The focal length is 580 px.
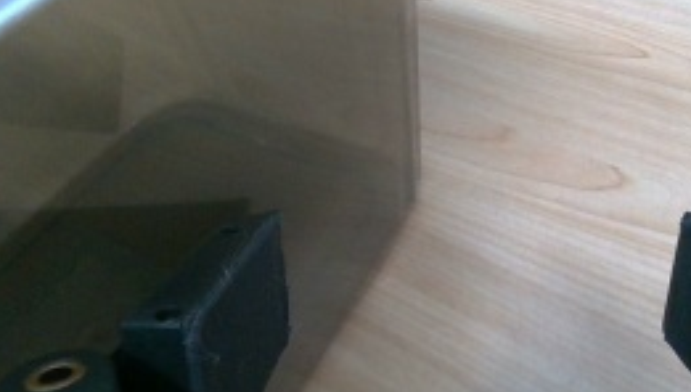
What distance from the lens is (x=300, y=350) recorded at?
0.159m

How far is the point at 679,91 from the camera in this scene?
0.192 metres

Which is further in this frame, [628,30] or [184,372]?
[628,30]

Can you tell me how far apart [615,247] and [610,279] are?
11mm

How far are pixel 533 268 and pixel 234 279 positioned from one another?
10.4 cm

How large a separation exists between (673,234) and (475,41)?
0.116m

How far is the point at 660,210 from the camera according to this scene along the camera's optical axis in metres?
0.162

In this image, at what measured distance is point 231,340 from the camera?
80 mm

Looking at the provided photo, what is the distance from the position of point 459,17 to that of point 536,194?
0.341 feet

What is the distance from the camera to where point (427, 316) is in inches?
6.20

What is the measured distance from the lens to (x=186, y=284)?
79 millimetres

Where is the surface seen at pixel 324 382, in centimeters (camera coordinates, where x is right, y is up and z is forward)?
(-0.5, -4.9, 15.2)

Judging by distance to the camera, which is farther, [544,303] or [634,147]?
[634,147]

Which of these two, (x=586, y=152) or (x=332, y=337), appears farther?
(x=586, y=152)

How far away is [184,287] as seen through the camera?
0.257ft

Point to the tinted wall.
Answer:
(125, 173)

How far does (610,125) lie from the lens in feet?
0.617

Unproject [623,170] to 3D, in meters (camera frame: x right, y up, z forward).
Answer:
(0.089, 0.008, 0.175)
